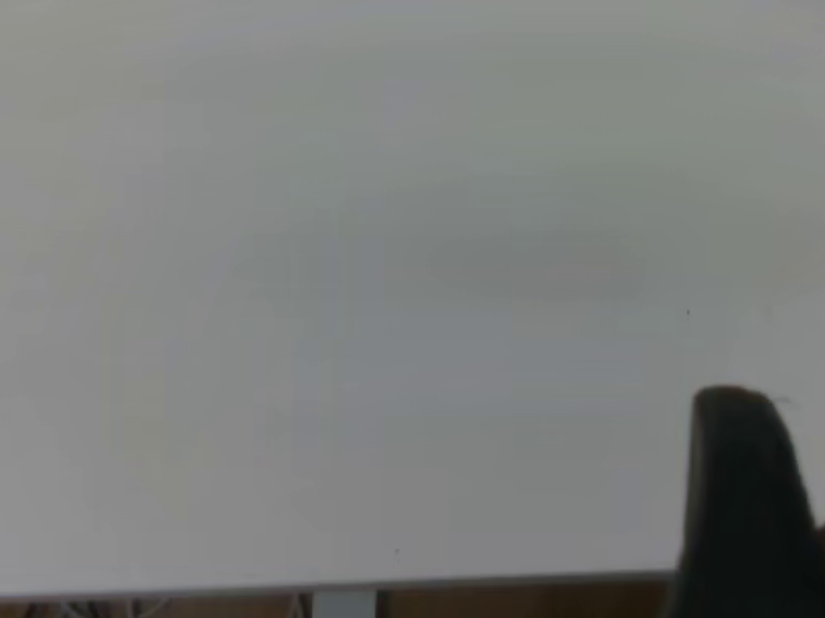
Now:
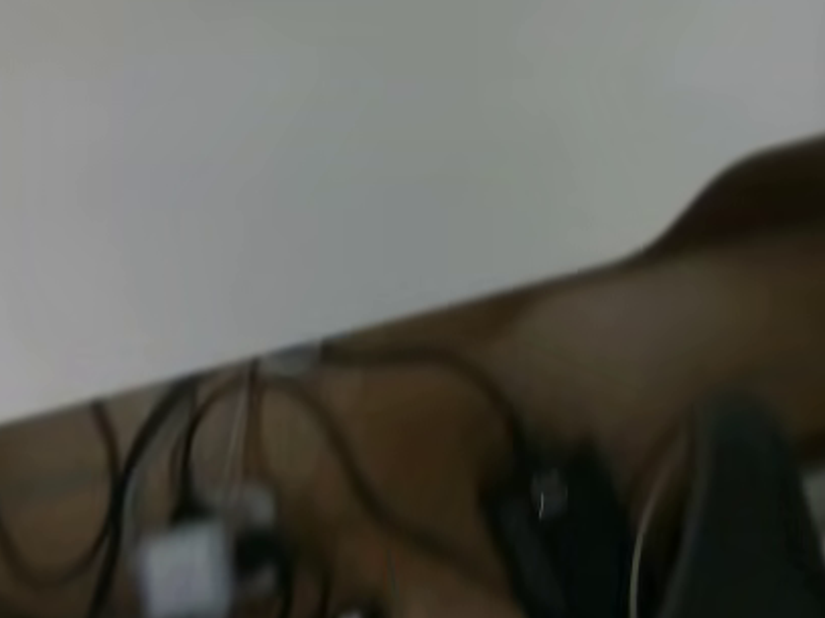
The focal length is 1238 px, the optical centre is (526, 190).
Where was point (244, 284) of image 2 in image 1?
[372, 507]
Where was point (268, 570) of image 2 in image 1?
out of view
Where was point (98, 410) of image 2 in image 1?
out of view
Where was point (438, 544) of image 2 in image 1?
out of view
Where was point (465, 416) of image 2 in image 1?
out of view
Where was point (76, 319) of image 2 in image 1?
[211, 505]
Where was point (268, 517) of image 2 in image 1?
out of view
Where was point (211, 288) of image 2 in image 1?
[342, 504]
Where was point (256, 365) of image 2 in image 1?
out of view
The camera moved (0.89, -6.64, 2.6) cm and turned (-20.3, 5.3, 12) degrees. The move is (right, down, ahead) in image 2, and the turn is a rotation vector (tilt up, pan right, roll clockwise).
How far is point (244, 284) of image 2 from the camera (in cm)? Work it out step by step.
Same point in image 1: (372, 507)
Lens distortion: small
With the camera's turn undone = (372, 507) rotated by (20.3, -5.3, -12) degrees = (283, 102)
Shift in y = 102 - 284 = -182 px
Pixels from centre = 102 - 190 = -88 px
Depth = (focal length * move down - pixels from centre * move ahead) / shift = (1238 * (-6.64) - (-88) * 2.6) / (-182) = (-8220.32 - (-228.8)) / (-182) = -7991.52 / (-182) = 43.9 cm
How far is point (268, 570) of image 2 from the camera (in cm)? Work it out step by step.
Same point in image 1: out of view, so can't triangulate
Depth ≈ 119.5 cm
